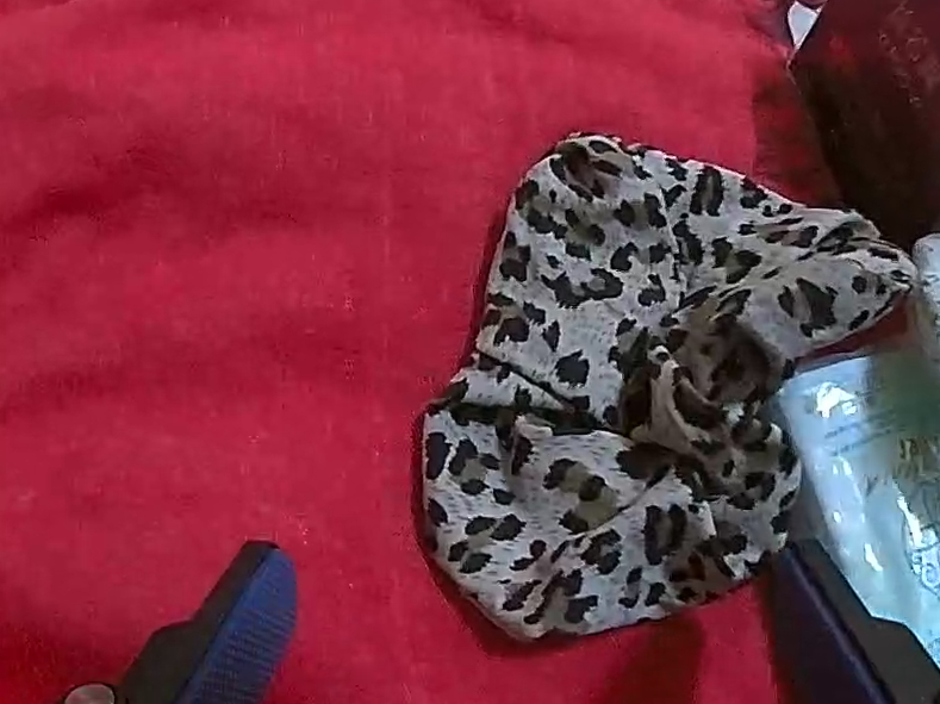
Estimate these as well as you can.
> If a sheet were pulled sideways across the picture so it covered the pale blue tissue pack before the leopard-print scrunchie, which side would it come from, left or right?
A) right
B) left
A
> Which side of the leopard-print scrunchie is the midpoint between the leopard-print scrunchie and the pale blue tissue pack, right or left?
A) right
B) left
A
